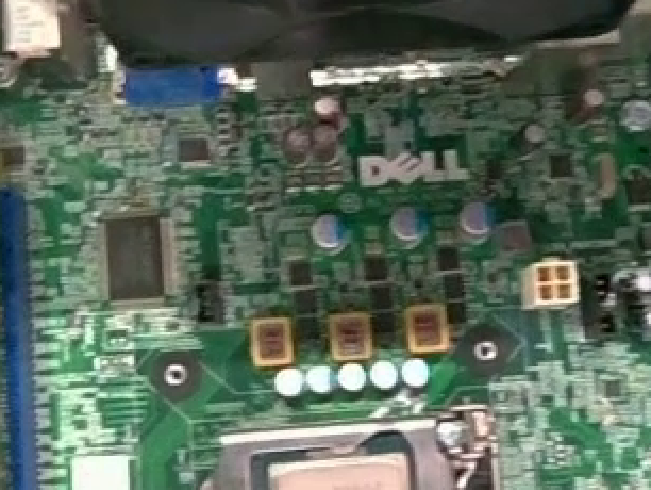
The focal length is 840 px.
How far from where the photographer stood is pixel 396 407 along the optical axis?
20.1cm

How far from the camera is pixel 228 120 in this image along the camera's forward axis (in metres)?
0.214

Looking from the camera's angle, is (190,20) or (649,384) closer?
(190,20)

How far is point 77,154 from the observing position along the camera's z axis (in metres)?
0.212

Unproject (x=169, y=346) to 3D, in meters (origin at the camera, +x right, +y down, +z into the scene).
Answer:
(-0.038, 0.025, 0.204)

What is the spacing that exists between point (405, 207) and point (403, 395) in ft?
0.150

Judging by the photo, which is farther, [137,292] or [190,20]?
[137,292]

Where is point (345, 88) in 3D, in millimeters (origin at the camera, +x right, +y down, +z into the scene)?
(5, -39, 215)

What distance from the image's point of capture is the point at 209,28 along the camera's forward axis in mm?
153

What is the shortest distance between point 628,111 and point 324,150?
0.077 m

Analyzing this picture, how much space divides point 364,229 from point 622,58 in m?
0.079

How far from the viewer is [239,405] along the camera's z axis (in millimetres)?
201

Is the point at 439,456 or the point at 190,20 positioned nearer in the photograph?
the point at 190,20

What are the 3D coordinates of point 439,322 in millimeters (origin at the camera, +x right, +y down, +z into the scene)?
(27, 19, 200)

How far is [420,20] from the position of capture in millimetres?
161

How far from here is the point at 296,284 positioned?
8.11 inches

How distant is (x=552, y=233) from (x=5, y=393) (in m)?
0.135

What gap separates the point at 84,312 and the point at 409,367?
8.0cm

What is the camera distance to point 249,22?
6.14 inches

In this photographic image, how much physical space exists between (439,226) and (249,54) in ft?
0.234

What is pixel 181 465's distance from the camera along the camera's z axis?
0.199 meters
